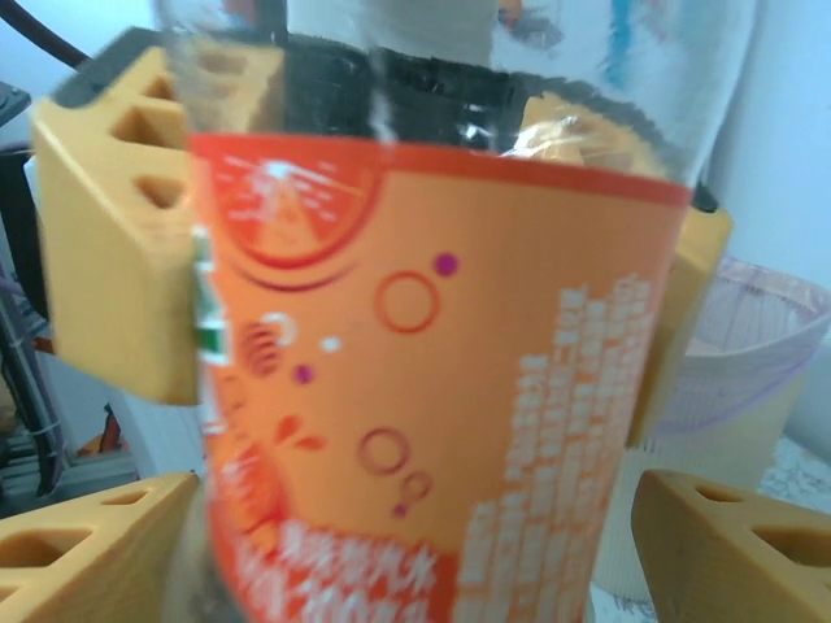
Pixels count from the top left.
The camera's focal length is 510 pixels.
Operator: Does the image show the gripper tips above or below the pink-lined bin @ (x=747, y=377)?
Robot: below
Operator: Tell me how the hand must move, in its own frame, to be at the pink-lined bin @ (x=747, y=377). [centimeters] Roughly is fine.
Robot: right: 25 cm, down: 15 cm, forward: 26 cm
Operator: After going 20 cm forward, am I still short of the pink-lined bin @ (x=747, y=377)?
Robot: yes
